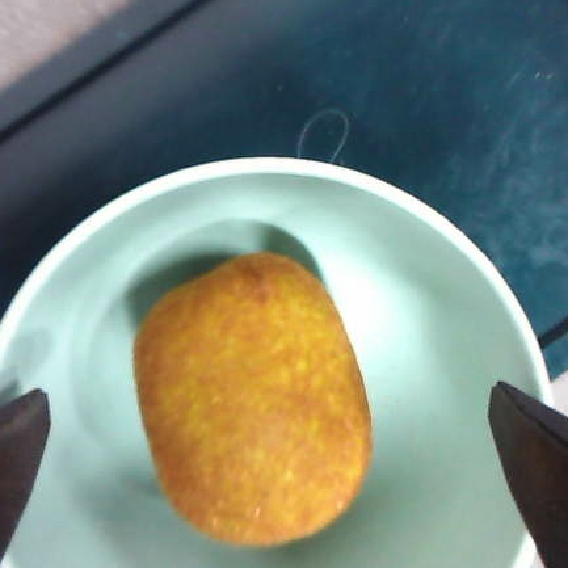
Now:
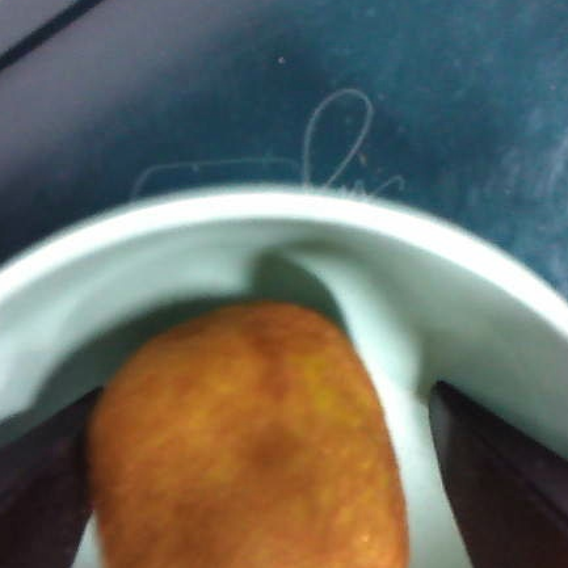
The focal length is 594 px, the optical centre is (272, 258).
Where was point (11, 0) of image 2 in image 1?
[78, 43]
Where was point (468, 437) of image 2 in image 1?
on the gripper
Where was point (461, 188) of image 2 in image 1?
[417, 184]
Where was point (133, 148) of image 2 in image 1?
[167, 153]
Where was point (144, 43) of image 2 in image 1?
[177, 75]
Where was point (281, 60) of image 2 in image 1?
[279, 87]
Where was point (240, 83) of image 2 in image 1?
[249, 104]
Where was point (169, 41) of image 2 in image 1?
[196, 73]
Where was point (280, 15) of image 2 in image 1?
[278, 54]
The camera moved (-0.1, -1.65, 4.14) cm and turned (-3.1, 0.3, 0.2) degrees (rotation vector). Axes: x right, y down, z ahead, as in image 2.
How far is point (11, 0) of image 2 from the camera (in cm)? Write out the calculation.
Match in image 1: (78, 43)
Lens distortion: small
With the camera's turn undone = (78, 43) rotated by (3.1, -0.3, -0.2) degrees = (70, 6)
Shift in x = 70 - 11 = 59 px
Pixels from centre = 70 - 272 = -202 px
Depth = (focal length × move right - pixels from centre × move ahead) / shift = (594 × (-0.1) - (-202) × 4.14) / 59 = (-59.4 - (-836.28)) / 59 = 776.88 / 59 = 13.2 cm
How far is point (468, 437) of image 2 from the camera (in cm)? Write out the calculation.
Match in image 1: it moves with the camera, so can't triangulate
Depth ≈ 10.1 cm
